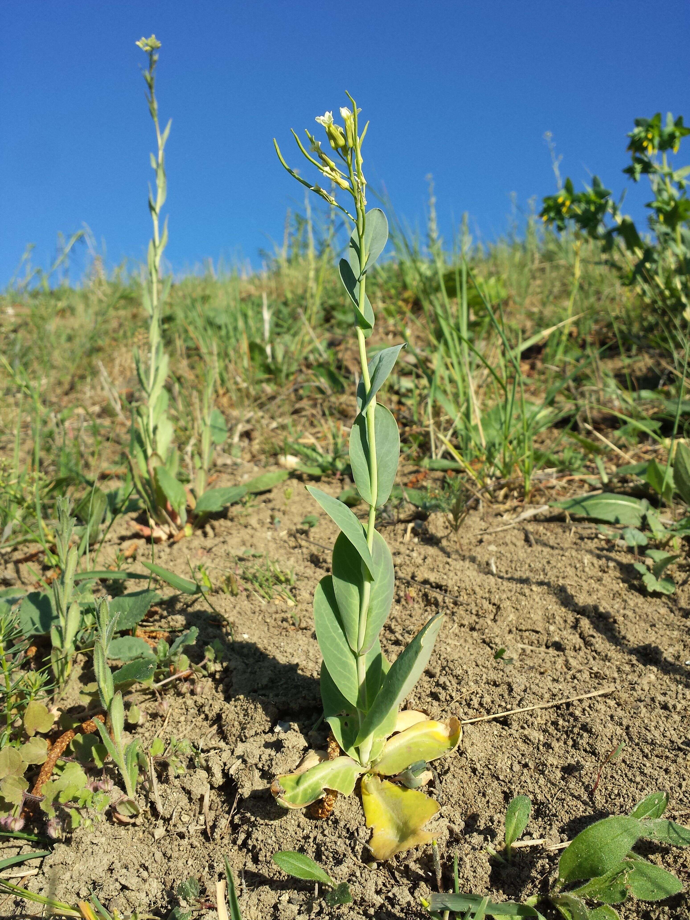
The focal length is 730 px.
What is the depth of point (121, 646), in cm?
32.1
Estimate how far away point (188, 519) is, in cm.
48.1
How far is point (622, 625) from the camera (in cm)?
34.1
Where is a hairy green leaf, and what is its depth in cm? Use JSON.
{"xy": [605, 508], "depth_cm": 43.7}
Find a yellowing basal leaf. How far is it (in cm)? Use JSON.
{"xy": [315, 782], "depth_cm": 25.4}
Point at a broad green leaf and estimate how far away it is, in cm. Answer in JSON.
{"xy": [400, 679], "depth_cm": 24.4}
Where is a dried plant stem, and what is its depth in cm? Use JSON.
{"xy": [538, 706], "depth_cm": 29.7}
